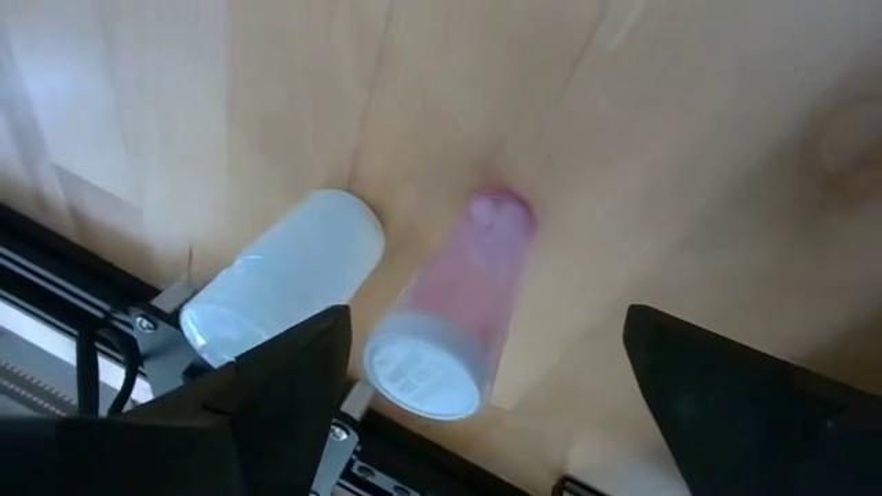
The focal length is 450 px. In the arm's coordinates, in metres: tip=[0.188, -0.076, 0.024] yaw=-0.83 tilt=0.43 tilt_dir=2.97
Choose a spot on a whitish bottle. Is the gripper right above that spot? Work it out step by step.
Whitish bottle: at (281, 276)
Going straight down, the gripper lands at: (486, 330)
Gap right in the image ≈ -0.057 m
Gap up in the image ≈ 0.003 m
Image right, in the arm's axes = (cos(yaw), sin(yaw)) = (cos(-0.83), sin(-0.83)) = (0.675, -0.738)
Image up, in the arm's axes = (-sin(yaw), cos(yaw)) = (0.738, 0.675)
Move = gap right · image right + gap up · image up = -0.057 · (0.675, -0.738) + 0.003 · (0.738, 0.675) = (-0.036, 0.044) m
Target = tip + move = (0.188, -0.076) + (-0.036, 0.044) = (0.152, -0.032) m
Distance to move = √((-0.036)² + 0.044²) = 0.057 m
Lined up (within 0.02 m)? 0.057 ≥ 0.02, so no
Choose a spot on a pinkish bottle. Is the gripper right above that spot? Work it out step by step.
Pinkish bottle: at (455, 324)
Going straight down, the gripper lands at: (486, 330)
Gap right in the image ≈ -0.002 m
Gap up in the image ≈ 0.017 m
Image right, in the arm's axes = (cos(yaw), sin(yaw)) = (cos(-0.83), sin(-0.83)) = (0.675, -0.738)
Image up, in the arm's axes = (-sin(yaw), cos(yaw)) = (0.738, 0.675)
Move = gap right · image right + gap up · image up = -0.002 · (0.675, -0.738) + 0.017 · (0.738, 0.675) = (0.011, 0.013) m
Target = tip + move = (0.188, -0.076) + (0.011, 0.013) = (0.199, -0.063) m
Distance to move = √(0.011² + 0.013²) = 0.017 m
Lined up (within 0.02 m)? 0.017 < 0.02, so yes
